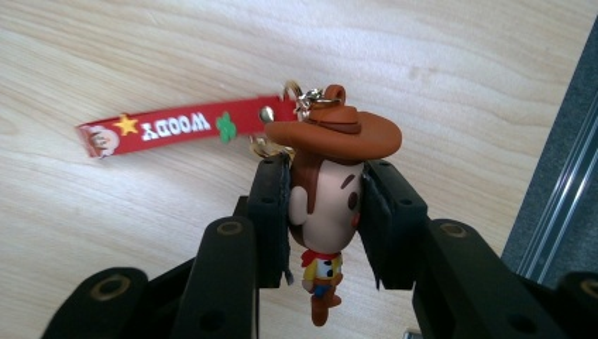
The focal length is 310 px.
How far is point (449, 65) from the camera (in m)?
0.171
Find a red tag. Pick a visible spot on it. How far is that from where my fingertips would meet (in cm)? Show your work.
Where the fingertips would meet: at (322, 187), depth ≈ 11.2 cm
Red tag: at (123, 134), depth ≈ 14.7 cm
Forward = object depth − fingertip depth = 14.7 − 11.2 = 3.5 cm
Right of the fingertips ≈ -9.3 cm
Down from the fingertips ≈ -2.3 cm
Distance = √(forward² + right² + down²) = √(3.5² + (-9.3)² + (-2.3)²) = 10.2 cm
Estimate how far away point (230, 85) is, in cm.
16.4
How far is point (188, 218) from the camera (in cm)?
16.6
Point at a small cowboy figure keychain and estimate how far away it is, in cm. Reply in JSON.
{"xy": [342, 137], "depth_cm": 8.5}
